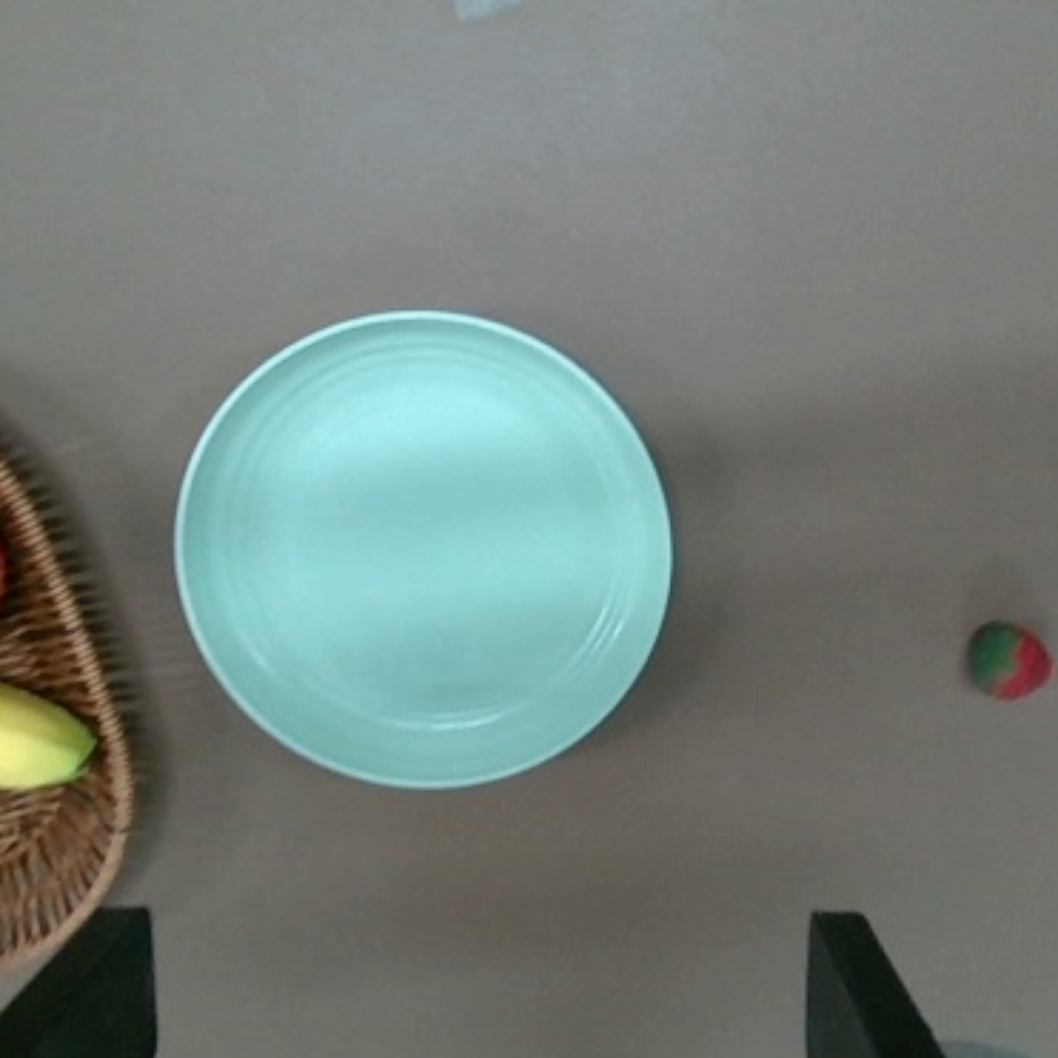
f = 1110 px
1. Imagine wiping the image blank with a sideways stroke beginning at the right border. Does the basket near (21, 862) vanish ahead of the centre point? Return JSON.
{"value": "no"}
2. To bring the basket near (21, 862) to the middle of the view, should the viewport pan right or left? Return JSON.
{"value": "left"}
